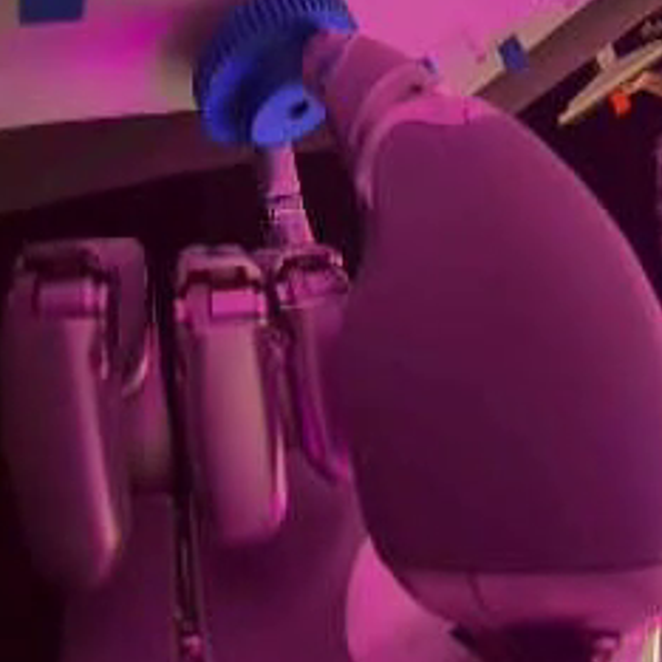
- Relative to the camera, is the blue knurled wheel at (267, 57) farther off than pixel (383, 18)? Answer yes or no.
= No
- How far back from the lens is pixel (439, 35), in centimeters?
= 17.9
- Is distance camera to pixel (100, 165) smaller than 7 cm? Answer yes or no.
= No
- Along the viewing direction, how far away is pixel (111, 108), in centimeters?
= 11.4
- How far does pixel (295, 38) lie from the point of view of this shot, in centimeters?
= 10.1
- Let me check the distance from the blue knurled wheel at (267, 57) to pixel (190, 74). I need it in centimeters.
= 3.5
